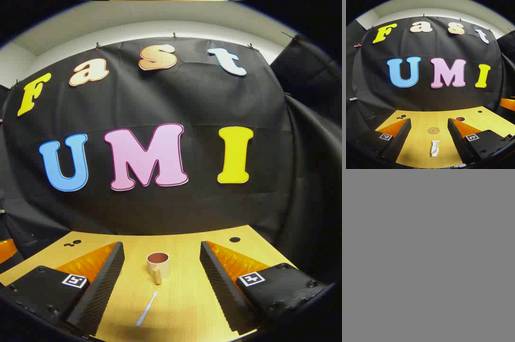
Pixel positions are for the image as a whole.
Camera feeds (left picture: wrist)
Query: camera to the spot at pixel (238, 219) distance pls
Roughly is fine.
Result: 76 centimeters
Query: What's the camera depth reading for the cup at (158, 267)? Roughly is fine.
Result: 39 centimeters
Query: Give me the direct distance from the cup at (158, 267) to the spot at pixel (154, 197). Roughly is fine.
Result: 39 centimeters
